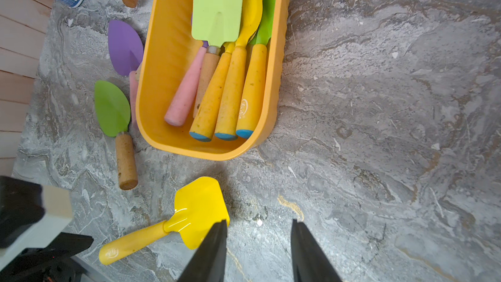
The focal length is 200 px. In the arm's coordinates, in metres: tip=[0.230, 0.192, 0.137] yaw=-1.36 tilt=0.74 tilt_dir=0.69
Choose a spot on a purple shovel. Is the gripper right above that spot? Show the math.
Purple shovel: pixel (124, 41)
Spot straight below the gripper: (309, 191)
Error right in the picture ≈ -0.306 m
Error up in the picture ≈ 0.217 m
Picture right, in the arm's axes = (cos(yaw), sin(yaw)) = (cos(-1.36), sin(-1.36)) = (0.209, -0.978)
Picture up, in the arm's axes = (-sin(yaw), cos(yaw)) = (0.978, 0.209)
Move = error right * picture right + error up * picture up = -0.306 * (0.209, -0.978) + 0.217 * (0.978, 0.209) = (0.148, 0.345) m
Target = tip + move = (0.230, 0.192) + (0.148, 0.345) = (0.378, 0.537) m
Distance to move = sqrt(0.148^2 + 0.345^2) = 0.375 m
Lined up (within 0.02 m)? 0.375 >= 0.02, so no
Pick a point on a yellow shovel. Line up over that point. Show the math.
Yellow shovel: pixel (199, 201)
Spot straight below the gripper: (309, 191)
Error right in the picture ≈ -0.134 m
Error up in the picture ≈ -0.018 m
Picture right, in the arm's axes = (cos(yaw), sin(yaw)) = (cos(-1.36), sin(-1.36)) = (0.209, -0.978)
Picture up, in the arm's axes = (-sin(yaw), cos(yaw)) = (0.978, 0.209)
Move = error right * picture right + error up * picture up = -0.134 * (0.209, -0.978) + (-0.018) * (0.978, 0.209) = (-0.046, 0.127) m
Target = tip + move = (0.230, 0.192) + (-0.046, 0.127) = (0.184, 0.319) m
Distance to move = sqrt((-0.046)^2 + 0.127^2) = 0.135 m
Lined up to begin with (within 0.02 m)? 0.135 >= 0.02, so no
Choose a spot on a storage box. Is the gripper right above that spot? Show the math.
Storage box: pixel (171, 47)
Spot straight below the gripper: (309, 191)
Error right in the picture ≈ -0.162 m
Error up in the picture ≈ 0.162 m
Picture right, in the arm's axes = (cos(yaw), sin(yaw)) = (cos(-1.36), sin(-1.36)) = (0.209, -0.978)
Picture up, in the arm's axes = (-sin(yaw), cos(yaw)) = (0.978, 0.209)
Move = error right * picture right + error up * picture up = -0.162 * (0.209, -0.978) + 0.162 * (0.978, 0.209) = (0.125, 0.192) m
Target = tip + move = (0.230, 0.192) + (0.125, 0.192) = (0.355, 0.384) m
Distance to move = sqrt(0.125^2 + 0.192^2) = 0.229 m
Lined up (within 0.02 m)? 0.229 >= 0.02, so no
